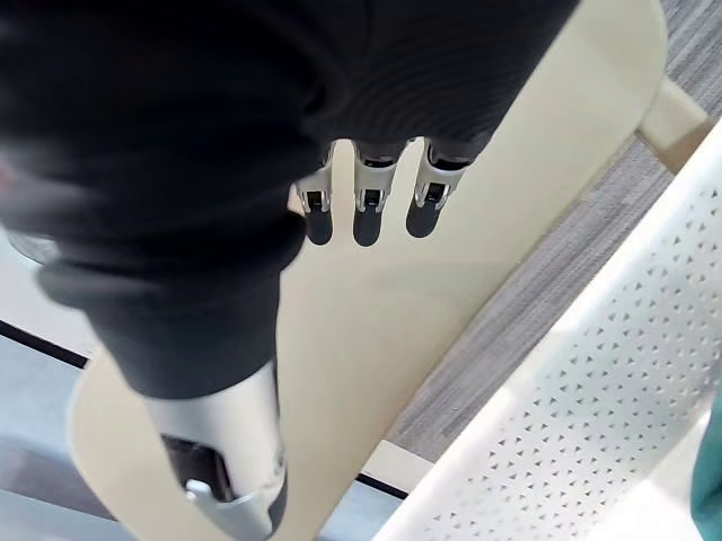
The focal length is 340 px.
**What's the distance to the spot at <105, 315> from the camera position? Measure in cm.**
5.6

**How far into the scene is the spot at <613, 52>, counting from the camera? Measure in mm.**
188

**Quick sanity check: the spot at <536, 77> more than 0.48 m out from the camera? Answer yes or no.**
No.

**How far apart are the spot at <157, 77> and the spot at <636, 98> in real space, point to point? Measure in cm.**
25.0

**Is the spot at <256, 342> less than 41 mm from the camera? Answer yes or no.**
No.

